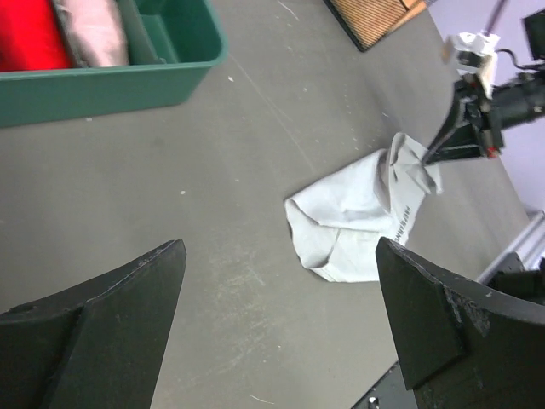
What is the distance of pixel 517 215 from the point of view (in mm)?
693

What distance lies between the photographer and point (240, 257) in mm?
344

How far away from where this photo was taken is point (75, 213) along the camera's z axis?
27.7 centimetres

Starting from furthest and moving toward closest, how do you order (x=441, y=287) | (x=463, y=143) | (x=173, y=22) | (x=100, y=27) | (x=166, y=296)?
1. (x=463, y=143)
2. (x=173, y=22)
3. (x=100, y=27)
4. (x=166, y=296)
5. (x=441, y=287)

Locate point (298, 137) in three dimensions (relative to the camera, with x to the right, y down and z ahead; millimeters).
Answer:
(28, -87, 431)

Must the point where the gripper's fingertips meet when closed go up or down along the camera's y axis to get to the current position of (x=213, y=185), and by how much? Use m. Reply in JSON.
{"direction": "up", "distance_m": 0.040}

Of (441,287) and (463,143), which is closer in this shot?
(441,287)

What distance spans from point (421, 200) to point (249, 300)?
0.341 m

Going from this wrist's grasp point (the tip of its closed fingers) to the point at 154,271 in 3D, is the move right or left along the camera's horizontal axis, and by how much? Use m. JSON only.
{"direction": "left", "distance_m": 0.043}

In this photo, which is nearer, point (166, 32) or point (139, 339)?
point (139, 339)

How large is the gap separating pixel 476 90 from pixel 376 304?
0.291 meters

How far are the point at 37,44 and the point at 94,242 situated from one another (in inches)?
6.06

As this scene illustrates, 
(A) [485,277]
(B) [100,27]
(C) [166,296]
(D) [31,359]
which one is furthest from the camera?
(A) [485,277]

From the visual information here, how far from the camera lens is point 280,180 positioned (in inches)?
15.64

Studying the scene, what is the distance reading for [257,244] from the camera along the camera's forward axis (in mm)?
359

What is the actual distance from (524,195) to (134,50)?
86.3 cm

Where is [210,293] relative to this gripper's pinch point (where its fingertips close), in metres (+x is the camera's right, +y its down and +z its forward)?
(-0.064, 0.065, 0.169)

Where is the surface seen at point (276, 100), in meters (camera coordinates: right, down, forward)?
(-0.001, -0.134, 0.429)

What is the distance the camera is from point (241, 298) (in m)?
0.333

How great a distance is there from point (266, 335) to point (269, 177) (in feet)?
0.566

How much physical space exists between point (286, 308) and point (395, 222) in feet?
0.734

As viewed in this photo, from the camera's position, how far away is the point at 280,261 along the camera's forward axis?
1.206 ft

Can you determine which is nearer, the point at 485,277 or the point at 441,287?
the point at 441,287

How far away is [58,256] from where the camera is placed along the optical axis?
0.862 feet

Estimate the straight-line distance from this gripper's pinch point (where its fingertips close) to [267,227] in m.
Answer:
0.222

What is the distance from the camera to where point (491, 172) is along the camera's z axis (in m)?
0.688

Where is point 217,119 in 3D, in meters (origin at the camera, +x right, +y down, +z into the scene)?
(-0.067, -0.096, 0.375)
